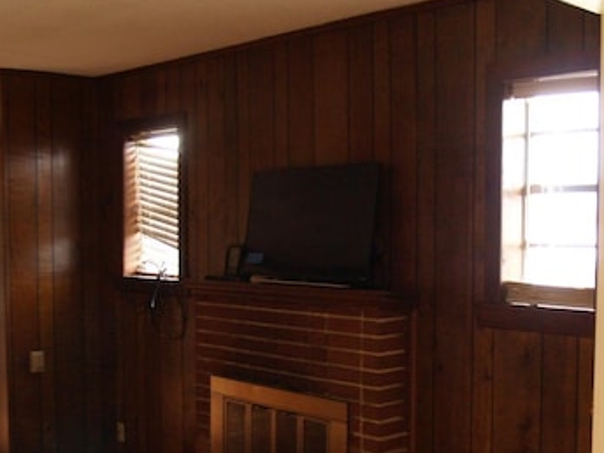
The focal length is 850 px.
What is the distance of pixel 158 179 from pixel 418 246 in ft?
7.16

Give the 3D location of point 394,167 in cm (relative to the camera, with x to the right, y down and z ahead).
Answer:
(42, -26, 384)

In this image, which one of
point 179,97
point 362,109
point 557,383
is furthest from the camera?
point 179,97

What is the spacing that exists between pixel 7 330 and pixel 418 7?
337cm

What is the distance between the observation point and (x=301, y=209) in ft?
13.6

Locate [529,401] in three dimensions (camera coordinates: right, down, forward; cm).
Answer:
(90, 69, 328)

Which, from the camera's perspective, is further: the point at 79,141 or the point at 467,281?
the point at 79,141

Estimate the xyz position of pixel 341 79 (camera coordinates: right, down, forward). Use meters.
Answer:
(0.19, -0.69, 4.09)

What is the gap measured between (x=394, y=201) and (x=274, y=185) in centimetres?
75

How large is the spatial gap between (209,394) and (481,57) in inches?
88.4

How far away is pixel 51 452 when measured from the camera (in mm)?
5623

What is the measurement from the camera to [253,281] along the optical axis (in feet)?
14.2

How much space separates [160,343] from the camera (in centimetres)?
532

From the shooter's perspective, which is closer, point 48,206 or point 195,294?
point 195,294

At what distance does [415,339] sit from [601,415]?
5.32 ft

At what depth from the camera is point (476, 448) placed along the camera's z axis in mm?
3470

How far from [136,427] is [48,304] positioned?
1.00 metres

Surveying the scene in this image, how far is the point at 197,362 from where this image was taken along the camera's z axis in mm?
4604

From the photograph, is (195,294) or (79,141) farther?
(79,141)

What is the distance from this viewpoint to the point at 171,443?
17.0 feet

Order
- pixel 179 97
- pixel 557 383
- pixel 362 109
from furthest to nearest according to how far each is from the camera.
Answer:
pixel 179 97
pixel 362 109
pixel 557 383

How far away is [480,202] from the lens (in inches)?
137

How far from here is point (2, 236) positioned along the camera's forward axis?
5.52 meters
